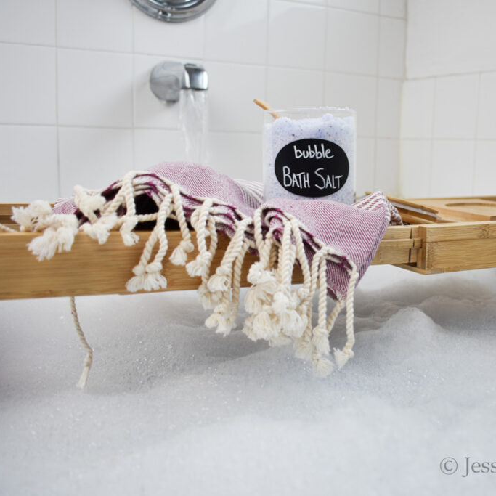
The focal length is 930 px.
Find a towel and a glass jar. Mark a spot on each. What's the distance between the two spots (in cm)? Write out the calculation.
Towel: pixel (248, 230), depth ≈ 84.8 cm
Glass jar: pixel (309, 154), depth ≈ 93.1 cm
Gap across the image ≈ 9.5 cm
Depth gap = 93.1 - 84.8 = 8.3 cm
Distance = sqrt(gap across the image^2 + depth gap^2) = sqrt(9.5^2 + 8.3^2) = 12.6 cm
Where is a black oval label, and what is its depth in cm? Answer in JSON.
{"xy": [311, 167], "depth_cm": 93.4}
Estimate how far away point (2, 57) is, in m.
1.35
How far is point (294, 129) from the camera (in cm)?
92.6
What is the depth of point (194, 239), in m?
0.84
